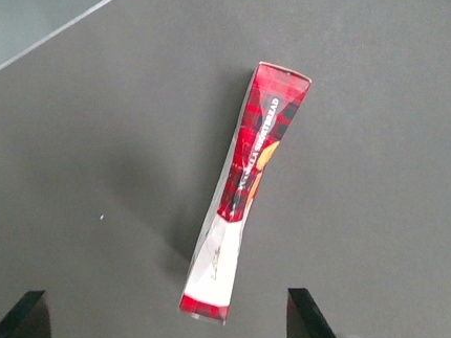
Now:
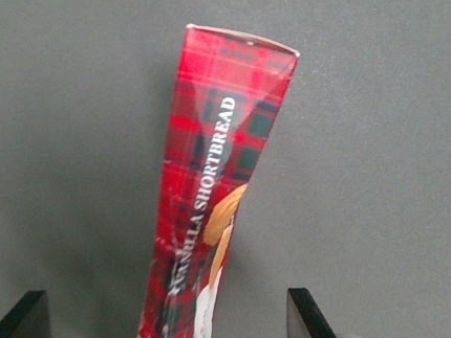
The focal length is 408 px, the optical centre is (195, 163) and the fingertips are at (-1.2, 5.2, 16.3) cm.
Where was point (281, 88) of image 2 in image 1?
[301, 96]
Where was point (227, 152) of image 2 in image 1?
[272, 124]
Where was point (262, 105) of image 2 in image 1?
[291, 104]
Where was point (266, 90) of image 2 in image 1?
[294, 97]
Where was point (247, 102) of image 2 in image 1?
[284, 101]
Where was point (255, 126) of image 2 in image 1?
[286, 114]
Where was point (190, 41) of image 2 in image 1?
[259, 70]
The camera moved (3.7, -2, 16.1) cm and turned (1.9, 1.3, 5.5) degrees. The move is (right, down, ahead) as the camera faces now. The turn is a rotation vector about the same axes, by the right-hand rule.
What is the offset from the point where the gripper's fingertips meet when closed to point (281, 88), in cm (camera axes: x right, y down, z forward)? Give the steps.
In image 1: (301, 96)
Lens distortion: small
Corrected for the turn = (301, 96) rotated by (-1.9, -1.3, -5.5) degrees = (284, 101)
Disparity in y = 101 − 88 = 13 px
Pixels from centre = 101 − 163 = -62 px
Depth = (focal length × move down − pixels from centre × move ahead) / disparity = (408 × (-2) − (-62) × 16.1) / 13 = (-816 − (-998.2)) / 13 = 182.2 / 13 = 14.0 cm
Right of the camera = (x − centre x) × depth / focal length = (281 − 195) × 14.0 / 408 = 3.0 cm
Down from the camera = (y − centre y) × depth / focal length = (88 − 163) × 14.0 / 408 = -2.6 cm
Offset = (right, down, depth) − fingertips = (3.0, -2.6, 14.0) − (-1.2, 5.2, 16.3) = (4.2, -7.8, -2.3) cm
Is that point where the fingertips would close? no
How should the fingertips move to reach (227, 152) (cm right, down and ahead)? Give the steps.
In image 1: (272, 124)
Lens distortion: small
Corrected for the turn = (272, 124) rotated by (-1.9, -1.3, -5.5) degrees = (259, 131)
Disparity in x = 259 − 227 = 32 px
Pixels from centre = 259 − 195 = 64 px
Depth = (focal length × move right − pixels from centre × move ahead) / disparity = (408 × 3.7 − 64 × 16.1) / 32 = (1509.6 − 1030.4) / 32 = 479.2 / 32 = 15.0 cm
Right of the camera = (x − centre x) × depth / focal length = (227 − 195) × 15.0 / 408 = 1.2 cm
Down from the camera = (y − centre y) × depth / focal length = (152 − 163) × 15.0 / 408 = -0.4 cm
Offset = (right, down, depth) − fingertips = (1.2, -0.4, 15.0) − (-1.2, 5.2, 16.3) = (2.4, -5.6, -1.3) cm
Is that point where the fingertips would close? no
